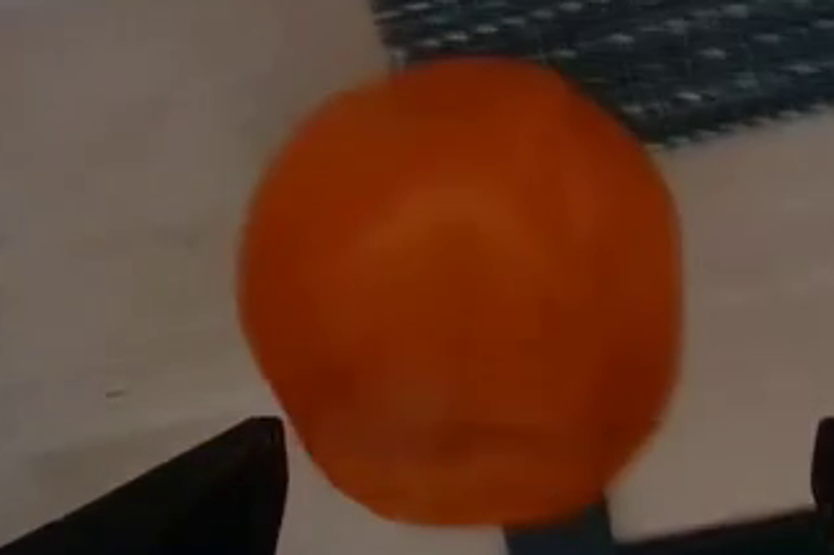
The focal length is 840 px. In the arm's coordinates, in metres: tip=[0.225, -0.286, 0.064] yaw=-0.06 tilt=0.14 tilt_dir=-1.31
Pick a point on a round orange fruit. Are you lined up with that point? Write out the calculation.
Round orange fruit: pixel (458, 287)
Going straight down, the gripper lands at: (553, 424)
Gap right in the picture ≈ -0.012 m
Gap up in the picture ≈ 0.021 m
Picture right, in the arm's axes = (cos(yaw), sin(yaw)) = (cos(-0.06), sin(-0.06)) = (0.998, -0.060)
Picture up, in the arm's axes = (-sin(yaw), cos(yaw)) = (0.060, 0.998)
Move = gap right × picture right + gap up × picture up = -0.012 × (0.998, -0.060) + 0.021 × (0.060, 0.998) = (-0.011, 0.022) m
Goal = tip + move = (0.225, -0.286) + (-0.011, 0.022) = (0.214, -0.264) m
Distance to move = √((-0.011)² + 0.022²) = 0.025 m
Lined up (within 0.02 m)? 0.025 ≥ 0.02, so no
